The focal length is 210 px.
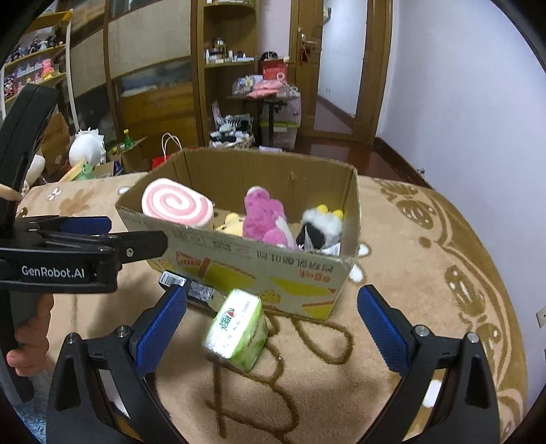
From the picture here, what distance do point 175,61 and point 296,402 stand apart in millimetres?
1511

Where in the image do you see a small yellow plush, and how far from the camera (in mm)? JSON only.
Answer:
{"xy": [231, 225], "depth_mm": 249}

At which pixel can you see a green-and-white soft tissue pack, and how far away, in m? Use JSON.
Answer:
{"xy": [237, 329], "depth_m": 0.133}

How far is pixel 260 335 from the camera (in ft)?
0.525

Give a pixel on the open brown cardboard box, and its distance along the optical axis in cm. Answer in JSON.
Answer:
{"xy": [273, 269], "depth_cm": 16.1}

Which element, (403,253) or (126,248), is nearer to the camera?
(126,248)

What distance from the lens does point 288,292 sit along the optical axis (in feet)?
0.588

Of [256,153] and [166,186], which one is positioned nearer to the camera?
[166,186]

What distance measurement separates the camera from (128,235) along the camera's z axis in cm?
10.3

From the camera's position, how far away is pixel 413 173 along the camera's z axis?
1330 millimetres

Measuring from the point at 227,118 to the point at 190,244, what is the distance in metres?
1.312

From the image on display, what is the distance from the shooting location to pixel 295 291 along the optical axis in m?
0.176

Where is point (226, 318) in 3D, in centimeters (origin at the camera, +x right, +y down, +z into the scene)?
(-3.3, 6.6, 13.9)

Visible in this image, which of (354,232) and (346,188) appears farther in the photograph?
(346,188)

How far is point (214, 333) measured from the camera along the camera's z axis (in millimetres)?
131

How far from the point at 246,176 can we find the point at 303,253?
174 mm

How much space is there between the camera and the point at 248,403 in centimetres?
14.3

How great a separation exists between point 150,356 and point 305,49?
1942mm

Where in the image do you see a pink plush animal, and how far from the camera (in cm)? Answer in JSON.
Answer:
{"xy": [264, 218], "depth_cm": 21.3}

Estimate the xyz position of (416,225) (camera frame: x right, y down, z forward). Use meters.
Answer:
(0.253, -0.002, 0.307)

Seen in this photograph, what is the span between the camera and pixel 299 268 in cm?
15.0
